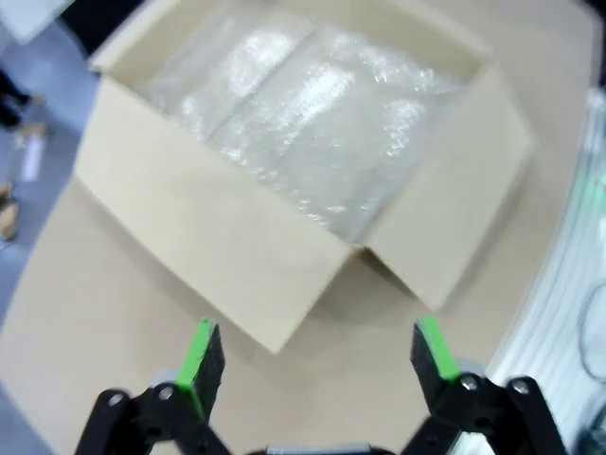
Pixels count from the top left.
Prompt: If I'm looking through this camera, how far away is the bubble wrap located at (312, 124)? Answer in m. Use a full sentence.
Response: From the lens, the bubble wrap located at (312, 124) is about 0.387 m away.

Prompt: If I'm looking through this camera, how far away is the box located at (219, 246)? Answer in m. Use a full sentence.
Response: From the lens, the box located at (219, 246) is about 0.309 m away.

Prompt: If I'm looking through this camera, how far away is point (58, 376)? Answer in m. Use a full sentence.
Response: From the lens, point (58, 376) is about 0.360 m away.

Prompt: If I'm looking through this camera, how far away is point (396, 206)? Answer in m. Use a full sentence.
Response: From the lens, point (396, 206) is about 0.261 m away.

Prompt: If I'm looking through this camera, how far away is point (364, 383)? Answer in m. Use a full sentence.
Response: From the lens, point (364, 383) is about 0.343 m away.

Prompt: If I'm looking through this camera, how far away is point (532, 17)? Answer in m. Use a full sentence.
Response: From the lens, point (532, 17) is about 0.418 m away.

